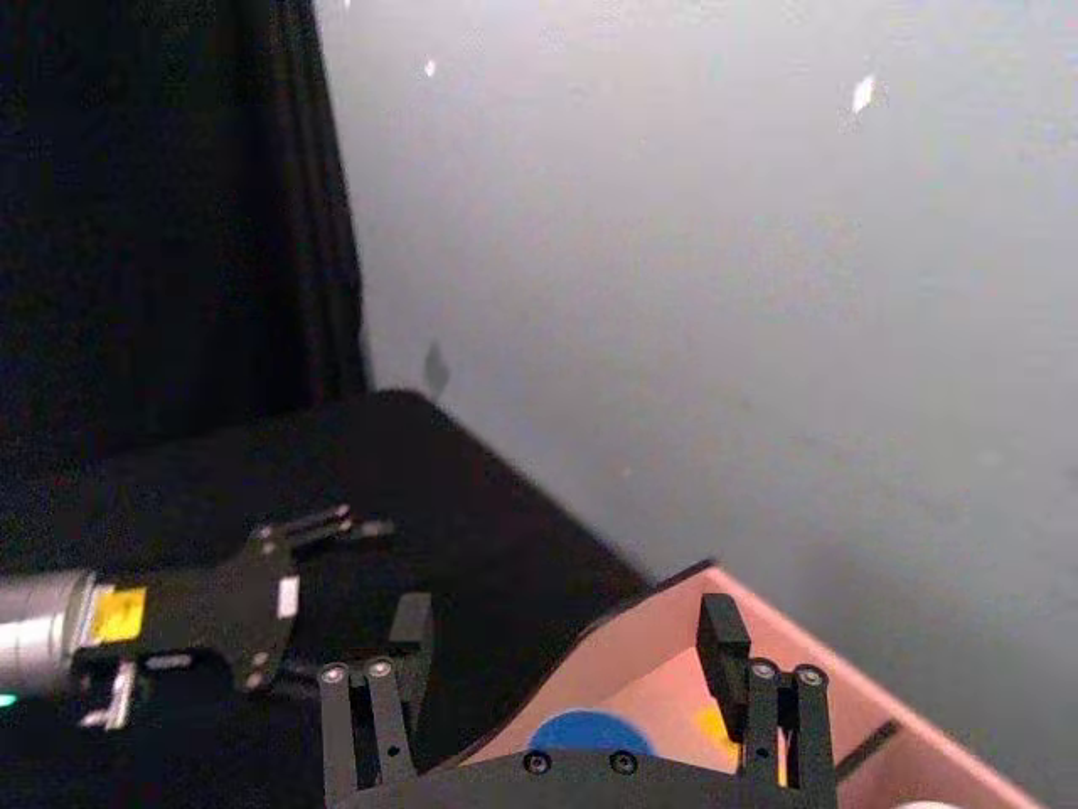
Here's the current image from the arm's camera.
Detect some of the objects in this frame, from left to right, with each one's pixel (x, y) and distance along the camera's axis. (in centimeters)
yellow object: [118, 614]; 31.5 cm
black curtain: [179, 257]; 79.4 cm
pink box: [639, 664]; 34.5 cm
yellow object: [708, 720]; 32.8 cm

